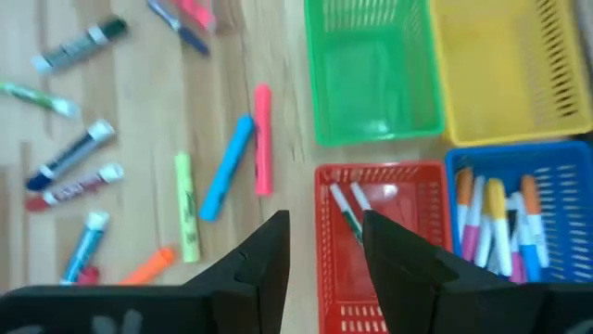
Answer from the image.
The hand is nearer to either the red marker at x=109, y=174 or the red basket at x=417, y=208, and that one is the red basket.
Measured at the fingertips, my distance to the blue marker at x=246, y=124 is 23 cm.
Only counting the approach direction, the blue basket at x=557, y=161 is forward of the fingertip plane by 16 cm.
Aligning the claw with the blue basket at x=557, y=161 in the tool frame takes 22 cm to the right and 3 cm down.
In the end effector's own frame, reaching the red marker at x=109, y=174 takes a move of 22 cm to the left, 7 cm down and 22 cm forward.
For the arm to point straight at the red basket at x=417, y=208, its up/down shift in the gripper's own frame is 9 cm down.
